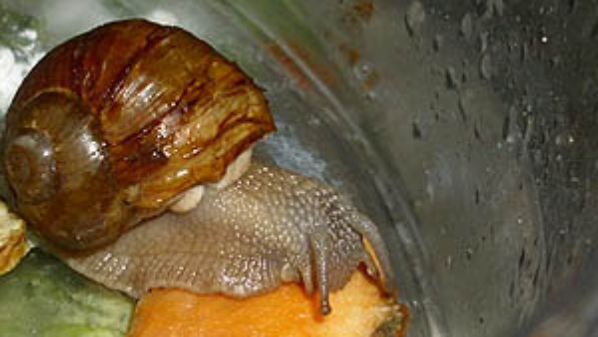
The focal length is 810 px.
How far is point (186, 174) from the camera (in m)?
0.123
